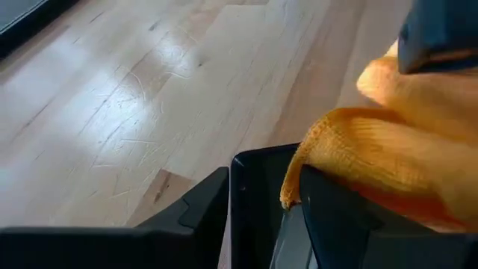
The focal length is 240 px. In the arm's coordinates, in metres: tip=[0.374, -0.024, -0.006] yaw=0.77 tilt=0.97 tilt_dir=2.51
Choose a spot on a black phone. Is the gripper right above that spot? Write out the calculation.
Black phone: at (258, 202)
Where the gripper would land: (265, 183)
Offset right in the picture ≈ -0.004 m
Offset up in the picture ≈ -0.009 m
Picture right, in the arm's axes = (cos(yaw), sin(yaw)) = (cos(0.77), sin(0.77)) = (0.718, 0.696)
Picture up, in the arm's axes = (-sin(yaw), cos(yaw)) = (-0.696, 0.718)
Move = offset right × picture right + offset up × picture up = -0.004 × (0.718, 0.696) + (-0.009) × (-0.696, 0.718) = (0.003, -0.009) m
Target = tip + move = (0.374, -0.024) + (0.003, -0.009) = (0.377, -0.033) m
Distance to move = √(0.003² + (-0.009)²) = 0.009 m
Lined up (within 0.02 m)? 0.009 < 0.02, so yes
